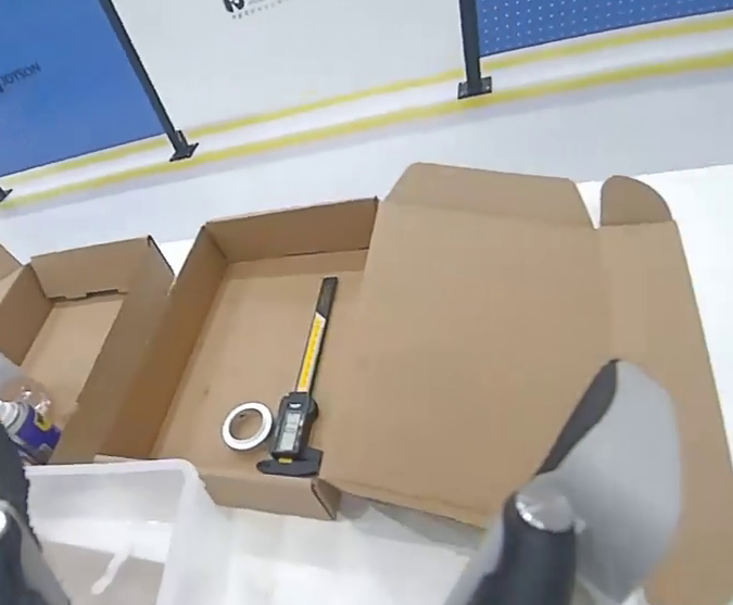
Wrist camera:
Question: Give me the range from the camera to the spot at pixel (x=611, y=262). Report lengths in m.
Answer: Approximately 0.510 m.

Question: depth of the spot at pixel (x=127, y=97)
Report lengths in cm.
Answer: Approximately 260.5 cm.

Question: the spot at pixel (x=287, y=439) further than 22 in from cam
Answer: No.

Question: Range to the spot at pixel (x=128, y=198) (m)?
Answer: Approximately 2.588 m.

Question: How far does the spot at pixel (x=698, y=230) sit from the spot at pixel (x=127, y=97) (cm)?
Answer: Approximately 275.6 cm.

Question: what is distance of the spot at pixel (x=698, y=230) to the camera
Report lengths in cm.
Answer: Approximately 51.9 cm.

